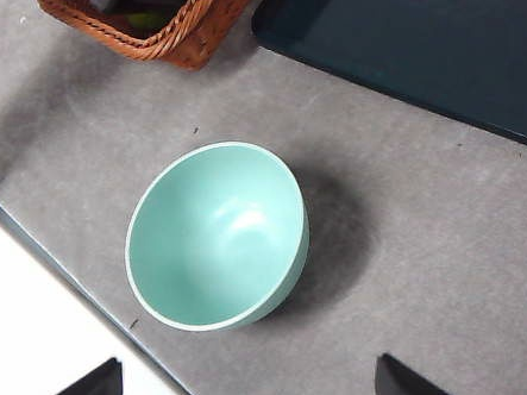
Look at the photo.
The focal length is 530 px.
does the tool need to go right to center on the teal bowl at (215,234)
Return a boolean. False
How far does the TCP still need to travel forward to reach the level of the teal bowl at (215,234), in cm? 25.1 cm or so.
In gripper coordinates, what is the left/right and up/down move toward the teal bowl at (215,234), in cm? It's 2.3 cm left and 5.8 cm down.
